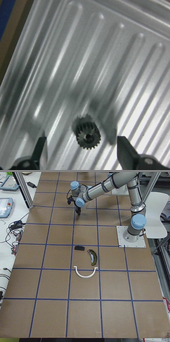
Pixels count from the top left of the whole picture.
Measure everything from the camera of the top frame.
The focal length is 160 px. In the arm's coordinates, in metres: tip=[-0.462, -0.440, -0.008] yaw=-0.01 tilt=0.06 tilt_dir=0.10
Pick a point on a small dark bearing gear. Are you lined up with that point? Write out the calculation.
Small dark bearing gear: at (87, 135)
Going straight down, the gripper lands at: (81, 144)
Gap right in the picture ≈ 0.005 m
Gap up in the picture ≈ 0.012 m
Picture right, in the arm's axes = (cos(yaw), sin(yaw)) = (cos(-0.01), sin(-0.01)) = (1.000, -0.010)
Picture up, in the arm's axes = (-sin(yaw), cos(yaw)) = (0.010, 1.000)
Move = gap right · picture right + gap up · picture up = 0.005 · (1.000, -0.010) + 0.012 · (0.010, 1.000) = (0.005, 0.012) m
Goal = tip + move = (-0.462, -0.440) + (0.005, 0.012) = (-0.457, -0.428) m
Distance to move = √(0.005² + 0.012²) = 0.013 m
Lined up (within 0.02 m)? 0.013 < 0.02, so yes
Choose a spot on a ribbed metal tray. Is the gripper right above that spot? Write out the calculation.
Ribbed metal tray: at (104, 64)
Going straight down, the gripper lands at: (81, 144)
Gap right in the picture ≈ 0.021 m
Gap up in the picture ≈ 0.076 m
Picture right, in the arm's axes = (cos(yaw), sin(yaw)) = (cos(-0.01), sin(-0.01)) = (1.000, -0.010)
Picture up, in the arm's axes = (-sin(yaw), cos(yaw)) = (0.010, 1.000)
Move = gap right · picture right + gap up · picture up = 0.021 · (1.000, -0.010) + 0.076 · (0.010, 1.000) = (0.022, 0.076) m
Goal = tip + move = (-0.462, -0.440) + (0.022, 0.076) = (-0.440, -0.364) m
Distance to move = √(0.022² + 0.076²) = 0.079 m
Lined up (within 0.02 m)? 0.079 ≥ 0.02, so no
